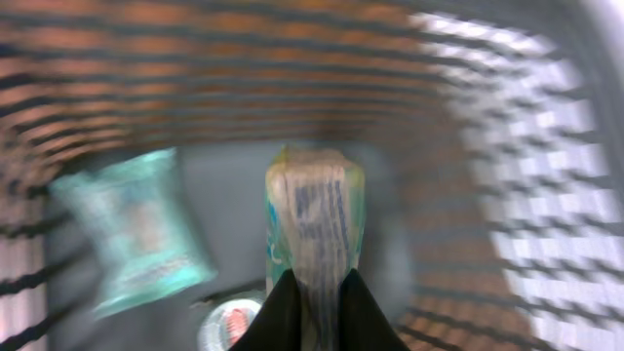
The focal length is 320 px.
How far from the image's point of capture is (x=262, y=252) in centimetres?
32.7

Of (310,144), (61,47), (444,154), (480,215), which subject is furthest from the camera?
(310,144)

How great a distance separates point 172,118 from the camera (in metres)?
0.241

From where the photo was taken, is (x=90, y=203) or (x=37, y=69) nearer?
(x=37, y=69)

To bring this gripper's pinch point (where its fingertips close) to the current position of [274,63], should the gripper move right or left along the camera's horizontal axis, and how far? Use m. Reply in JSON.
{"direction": "left", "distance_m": 0.024}

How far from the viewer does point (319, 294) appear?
7.7 centimetres

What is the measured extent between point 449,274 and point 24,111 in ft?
1.259

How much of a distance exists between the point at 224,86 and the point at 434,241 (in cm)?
27.9

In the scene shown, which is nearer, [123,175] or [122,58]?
[122,58]

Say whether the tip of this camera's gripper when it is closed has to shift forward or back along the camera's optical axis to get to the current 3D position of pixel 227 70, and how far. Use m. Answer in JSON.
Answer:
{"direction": "forward", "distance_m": 0.102}

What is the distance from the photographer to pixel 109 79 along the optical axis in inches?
7.02

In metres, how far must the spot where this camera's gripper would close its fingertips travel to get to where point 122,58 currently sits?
0.154

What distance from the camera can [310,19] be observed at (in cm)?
17.0

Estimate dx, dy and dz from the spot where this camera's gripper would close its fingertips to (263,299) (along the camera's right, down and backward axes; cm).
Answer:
(-4.9, 8.9, -21.8)

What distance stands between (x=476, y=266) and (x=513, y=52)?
20.3 cm

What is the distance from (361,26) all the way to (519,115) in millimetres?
172

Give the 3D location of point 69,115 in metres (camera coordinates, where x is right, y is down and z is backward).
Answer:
(-0.158, -0.039, -0.203)

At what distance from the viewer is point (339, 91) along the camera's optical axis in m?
0.261

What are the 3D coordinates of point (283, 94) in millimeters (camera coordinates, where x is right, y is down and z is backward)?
(-24, -63, -244)

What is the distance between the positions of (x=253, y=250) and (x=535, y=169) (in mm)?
268

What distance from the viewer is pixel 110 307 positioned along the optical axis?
240 mm

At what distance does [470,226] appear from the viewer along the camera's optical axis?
320 mm

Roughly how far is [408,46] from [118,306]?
0.289 meters

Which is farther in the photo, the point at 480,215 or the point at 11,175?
the point at 480,215

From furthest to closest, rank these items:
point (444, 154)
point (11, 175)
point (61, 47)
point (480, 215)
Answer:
point (444, 154), point (480, 215), point (11, 175), point (61, 47)

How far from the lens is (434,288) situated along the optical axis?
360 millimetres

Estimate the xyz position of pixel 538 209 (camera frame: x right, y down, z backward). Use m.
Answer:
(0.191, 0.028, -0.267)
